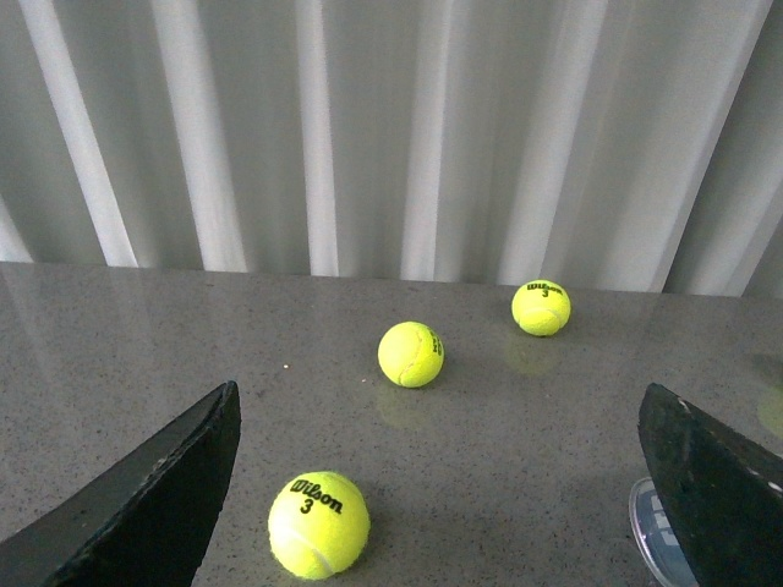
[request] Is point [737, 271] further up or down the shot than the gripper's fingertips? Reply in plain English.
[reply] In the shot, point [737, 271] appears further up.
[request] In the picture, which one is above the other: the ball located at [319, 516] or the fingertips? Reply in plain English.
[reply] The fingertips appear above the ball located at [319, 516] in the picture.
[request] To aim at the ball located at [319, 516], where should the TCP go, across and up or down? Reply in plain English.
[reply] To aim the arm at the ball located at [319, 516], jog it 5.4cm to the left and 20.6cm down.
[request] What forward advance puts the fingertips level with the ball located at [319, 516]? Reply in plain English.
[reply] Depth-wise, along the approach, the ball located at [319, 516] lies in front of the fingers by 12.3cm.
